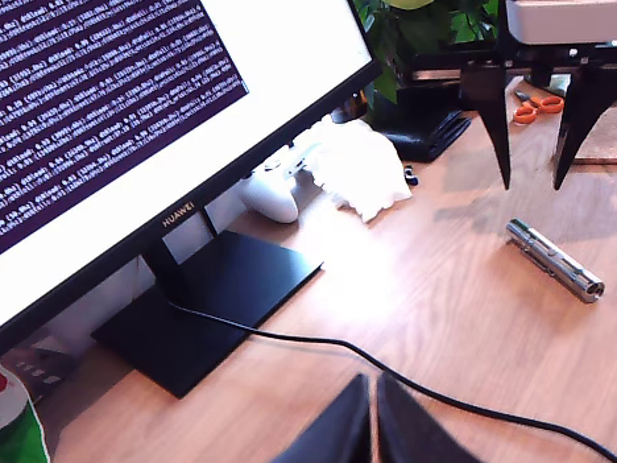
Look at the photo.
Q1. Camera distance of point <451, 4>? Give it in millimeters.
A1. 700 mm

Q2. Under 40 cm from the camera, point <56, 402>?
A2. nope

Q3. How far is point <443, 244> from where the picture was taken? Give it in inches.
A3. 20.8 in

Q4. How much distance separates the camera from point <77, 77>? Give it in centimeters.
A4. 45.2 cm

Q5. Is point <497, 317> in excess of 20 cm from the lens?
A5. yep

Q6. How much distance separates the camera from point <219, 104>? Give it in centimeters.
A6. 52.4 cm

